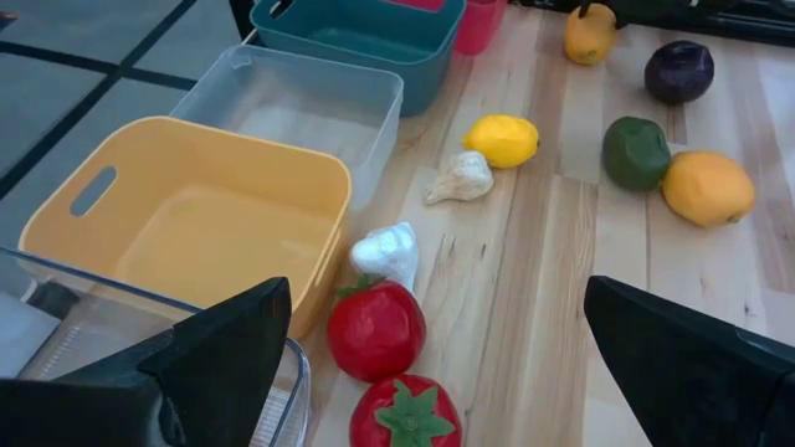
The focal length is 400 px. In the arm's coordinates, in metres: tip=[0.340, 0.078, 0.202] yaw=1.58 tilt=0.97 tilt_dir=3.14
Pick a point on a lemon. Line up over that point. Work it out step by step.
Lemon: pixel (503, 135)
Spot straight below the gripper: (417, 408)
Gap right in the image ≈ 0.086 m
Gap up in the image ≈ 0.234 m
Image right, in the arm's axes = (cos(yaw), sin(yaw)) = (cos(1.58), sin(1.58)) = (-0.009, 1.000)
Image up, in the arm's axes = (-sin(yaw), cos(yaw)) = (-1.000, -0.009)
Move = gap right · image right + gap up · image up = 0.086 · (-0.009, 1.000) + 0.234 · (-1.000, -0.009) = (-0.235, 0.084) m
Goal = tip + move = (0.340, 0.078) + (-0.235, 0.084) = (0.105, 0.162) m
Length of the move = √((-0.235)² + 0.084²) = 0.250 m
Lined up before the move (within 0.02 m)? 0.250 ≥ 0.02, so no
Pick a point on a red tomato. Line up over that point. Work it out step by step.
Red tomato: pixel (377, 322)
Spot straight below the gripper: (417, 408)
Gap right in the image ≈ -0.025 m
Gap up in the image ≈ 0.051 m
Image right, in the arm's axes = (cos(yaw), sin(yaw)) = (cos(1.58), sin(1.58)) = (-0.009, 1.000)
Image up, in the arm's axes = (-sin(yaw), cos(yaw)) = (-1.000, -0.009)
Move = gap right · image right + gap up · image up = -0.025 · (-0.009, 1.000) + 0.051 · (-1.000, -0.009) = (-0.051, -0.025) m
Goal = tip + move = (0.340, 0.078) + (-0.051, -0.025) = (0.289, 0.053) m
Length of the move = √((-0.051)² + (-0.025)²) = 0.057 m
Lined up before the move (within 0.02 m)? 0.057 ≥ 0.02, so no
